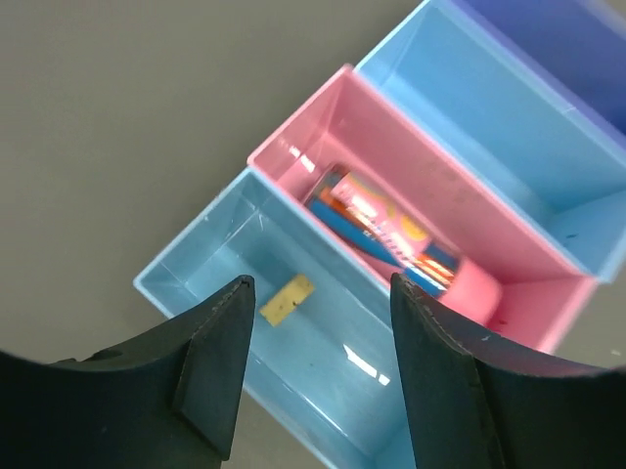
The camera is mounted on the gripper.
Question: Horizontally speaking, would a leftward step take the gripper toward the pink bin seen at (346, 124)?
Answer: No.

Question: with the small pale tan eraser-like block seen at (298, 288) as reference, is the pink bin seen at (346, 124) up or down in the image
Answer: Up.

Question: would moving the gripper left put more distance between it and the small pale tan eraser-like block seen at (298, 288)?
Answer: No.

